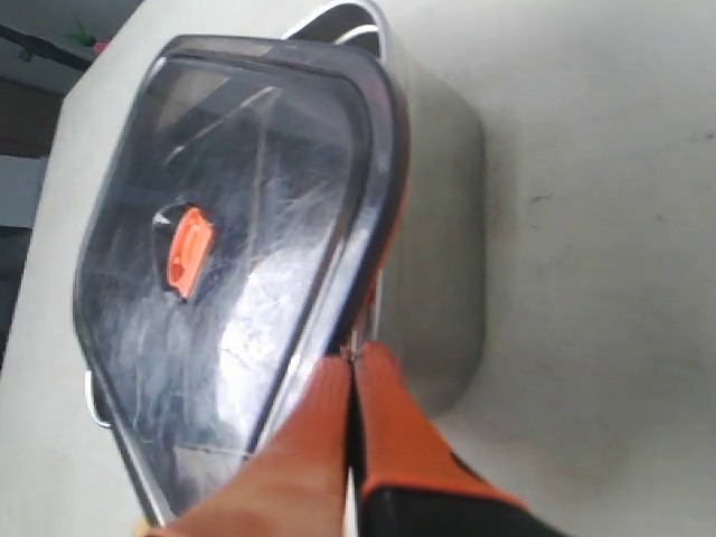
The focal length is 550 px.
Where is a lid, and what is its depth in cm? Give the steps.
Position in the image: (242, 223)
Edge pixels: (139, 494), (309, 42)
Size in the image = √((309 − 139)² + (494 − 42)²) = 483 px
True size ≈ 14.4 cm
Depth = focal length × true size ÷ size in the image = 550 × 14.4 ÷ 483 = 16.4 cm
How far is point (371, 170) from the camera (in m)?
0.13
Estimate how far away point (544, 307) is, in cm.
17.2
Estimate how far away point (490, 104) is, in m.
0.21
